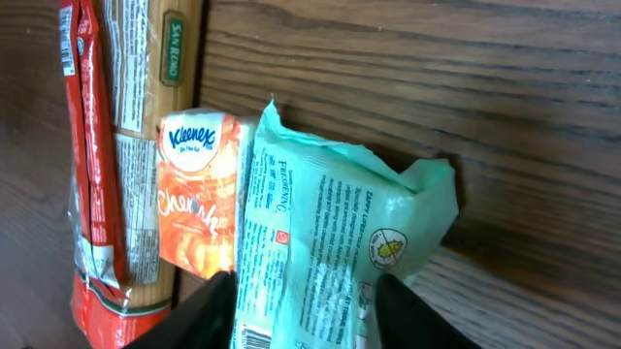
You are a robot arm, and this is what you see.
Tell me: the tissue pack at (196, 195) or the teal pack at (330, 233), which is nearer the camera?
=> the teal pack
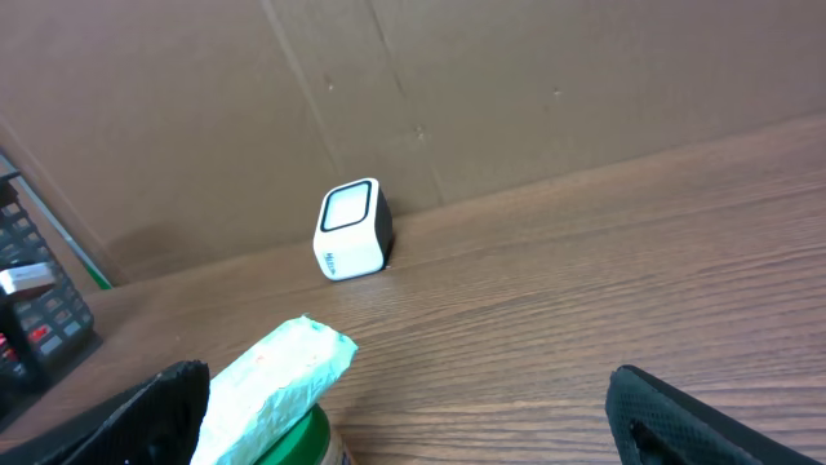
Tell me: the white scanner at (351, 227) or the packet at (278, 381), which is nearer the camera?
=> the packet
